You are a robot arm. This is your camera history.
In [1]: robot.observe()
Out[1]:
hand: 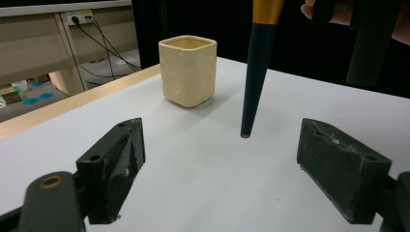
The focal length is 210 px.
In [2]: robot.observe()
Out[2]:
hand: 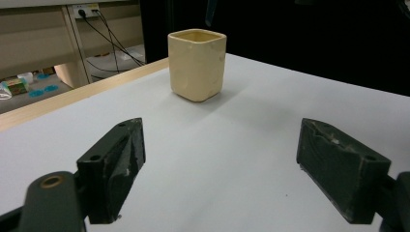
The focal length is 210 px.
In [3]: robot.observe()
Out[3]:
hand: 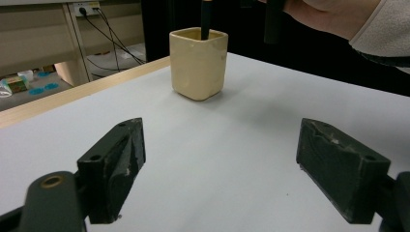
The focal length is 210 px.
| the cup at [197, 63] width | 9.8 cm. |
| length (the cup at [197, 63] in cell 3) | 13.7 cm. |
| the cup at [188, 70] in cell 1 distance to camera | 34.4 cm. |
